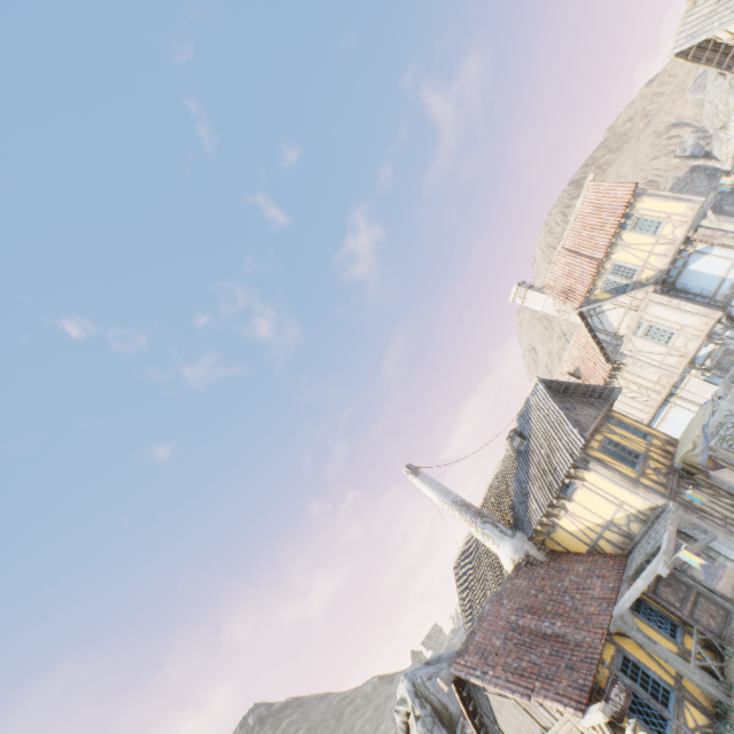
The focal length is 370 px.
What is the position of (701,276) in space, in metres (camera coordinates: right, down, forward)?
(17.21, -4.63, 18.89)

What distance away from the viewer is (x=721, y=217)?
42531 mm

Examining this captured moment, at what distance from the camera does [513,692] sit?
9766 mm

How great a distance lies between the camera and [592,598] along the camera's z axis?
12.1 m

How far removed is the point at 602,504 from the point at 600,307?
1261 centimetres

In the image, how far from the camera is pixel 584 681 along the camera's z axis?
9461mm

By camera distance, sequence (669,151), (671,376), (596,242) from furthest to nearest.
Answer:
(669,151) → (596,242) → (671,376)

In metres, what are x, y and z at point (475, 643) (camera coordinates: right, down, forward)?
(3.51, 8.97, 11.88)

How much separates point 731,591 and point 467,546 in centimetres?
1135

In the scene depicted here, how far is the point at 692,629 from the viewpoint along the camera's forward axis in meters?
11.7

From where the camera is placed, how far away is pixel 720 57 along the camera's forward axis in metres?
13.8

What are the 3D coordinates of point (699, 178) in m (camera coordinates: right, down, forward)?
(41.39, -23.52, 45.75)

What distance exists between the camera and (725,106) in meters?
41.8

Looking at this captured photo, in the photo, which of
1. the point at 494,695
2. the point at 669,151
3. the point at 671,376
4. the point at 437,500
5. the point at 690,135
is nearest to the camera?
the point at 494,695

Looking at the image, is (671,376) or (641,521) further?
(671,376)

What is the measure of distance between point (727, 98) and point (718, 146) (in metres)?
4.78

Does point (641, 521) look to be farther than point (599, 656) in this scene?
Yes

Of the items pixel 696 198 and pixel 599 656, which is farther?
pixel 696 198

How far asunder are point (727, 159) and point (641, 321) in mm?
42217

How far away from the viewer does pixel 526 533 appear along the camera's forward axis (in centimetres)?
1552

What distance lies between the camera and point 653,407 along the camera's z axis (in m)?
21.9

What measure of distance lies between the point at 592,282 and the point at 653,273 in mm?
2835

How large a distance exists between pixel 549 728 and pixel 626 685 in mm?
2392
